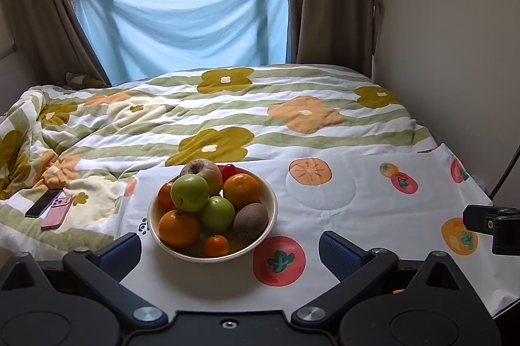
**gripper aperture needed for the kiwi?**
59 mm.

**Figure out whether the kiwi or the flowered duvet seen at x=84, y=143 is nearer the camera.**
The kiwi.

